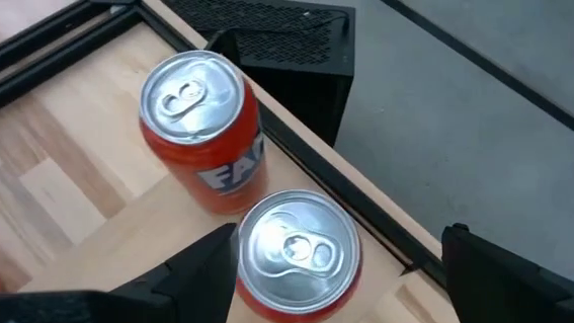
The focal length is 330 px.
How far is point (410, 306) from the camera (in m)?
0.392
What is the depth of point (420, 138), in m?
1.381
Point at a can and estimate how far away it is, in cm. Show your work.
Location: (199, 112)
Endpoints: (167, 168), (254, 93)
Size in the image = sqrt((254 - 167)^2 + (168 - 93)^2) = 115 px
Real size: about 6.2 cm
Distance from the camera = focal length * real size / size in the image = 330 * 6.2 / 115 = 17.8 cm
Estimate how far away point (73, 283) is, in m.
0.245
